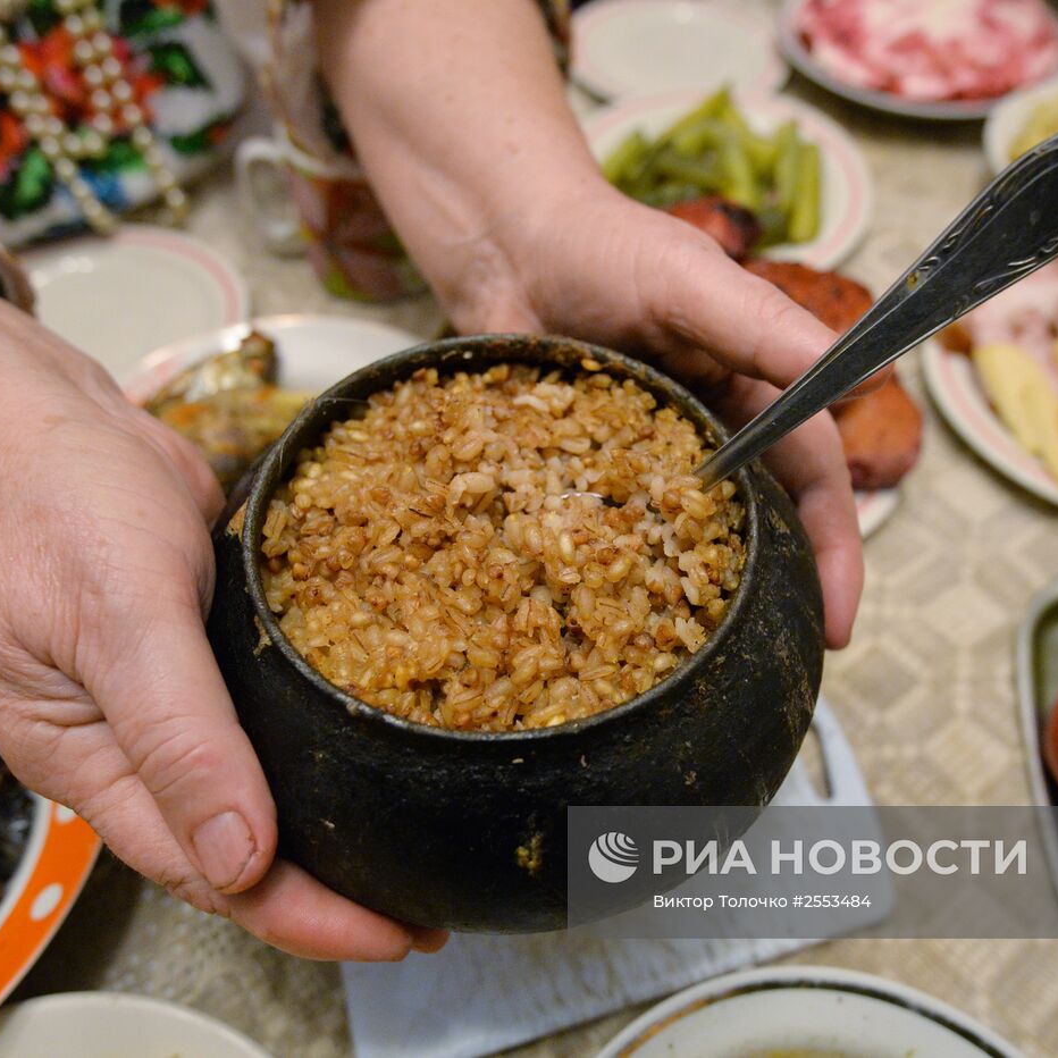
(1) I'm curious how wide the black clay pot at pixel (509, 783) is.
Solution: Approximately 0.15m.
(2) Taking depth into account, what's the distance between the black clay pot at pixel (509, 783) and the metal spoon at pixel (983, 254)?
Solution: Around 0.17m, point to point.
